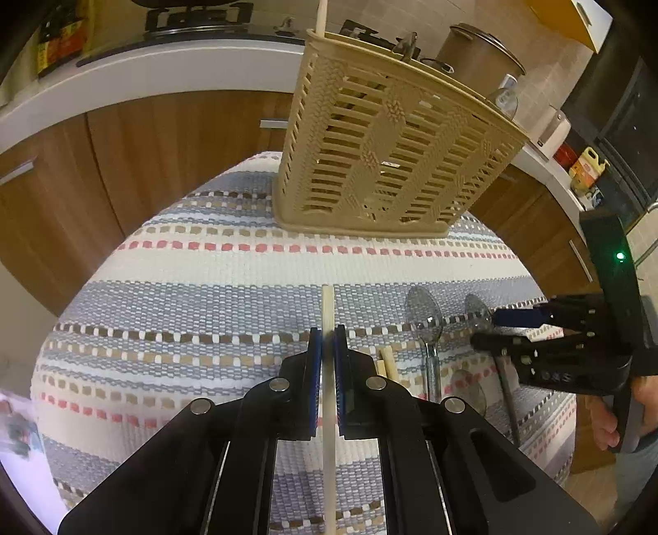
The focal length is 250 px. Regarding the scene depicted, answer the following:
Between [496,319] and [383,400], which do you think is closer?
[383,400]

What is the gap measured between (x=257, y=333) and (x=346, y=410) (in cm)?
9.4

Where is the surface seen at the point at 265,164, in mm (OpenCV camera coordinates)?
(-64, -112, 239)

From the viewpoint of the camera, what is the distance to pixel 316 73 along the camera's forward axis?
9.8cm

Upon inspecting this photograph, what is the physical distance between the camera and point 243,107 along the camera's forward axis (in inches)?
9.16

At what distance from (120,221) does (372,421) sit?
0.437 m

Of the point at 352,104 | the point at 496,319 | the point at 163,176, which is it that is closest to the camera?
the point at 352,104

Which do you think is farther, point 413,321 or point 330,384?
point 413,321

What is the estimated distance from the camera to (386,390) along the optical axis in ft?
0.250

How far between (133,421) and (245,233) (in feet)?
0.525

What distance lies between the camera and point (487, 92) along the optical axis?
19.02 inches

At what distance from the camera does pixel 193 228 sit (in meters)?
0.176

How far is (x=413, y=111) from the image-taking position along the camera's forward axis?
11.8 centimetres

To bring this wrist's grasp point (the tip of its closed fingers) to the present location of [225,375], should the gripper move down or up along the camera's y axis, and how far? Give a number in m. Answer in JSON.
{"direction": "down", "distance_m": 0.027}

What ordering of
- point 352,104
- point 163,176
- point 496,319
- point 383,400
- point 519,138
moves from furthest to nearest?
point 163,176, point 496,319, point 519,138, point 352,104, point 383,400

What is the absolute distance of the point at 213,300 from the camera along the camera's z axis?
155 millimetres

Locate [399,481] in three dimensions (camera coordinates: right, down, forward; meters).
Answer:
(0.017, 0.050, 0.043)

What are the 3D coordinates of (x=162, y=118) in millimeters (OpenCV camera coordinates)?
(-191, -178, 204)

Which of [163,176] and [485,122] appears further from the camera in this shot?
[163,176]

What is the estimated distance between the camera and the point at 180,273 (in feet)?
0.513

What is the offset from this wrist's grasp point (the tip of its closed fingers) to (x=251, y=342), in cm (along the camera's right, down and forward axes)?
(-4.8, 0.9, 1.8)

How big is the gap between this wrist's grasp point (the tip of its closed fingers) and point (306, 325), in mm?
37

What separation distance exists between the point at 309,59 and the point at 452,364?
9.15 inches

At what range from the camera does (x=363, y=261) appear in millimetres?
207

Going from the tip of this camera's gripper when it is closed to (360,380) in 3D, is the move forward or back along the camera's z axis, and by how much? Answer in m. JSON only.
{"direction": "back", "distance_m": 0.045}

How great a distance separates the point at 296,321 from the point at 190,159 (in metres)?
0.263

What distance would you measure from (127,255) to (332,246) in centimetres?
16.6
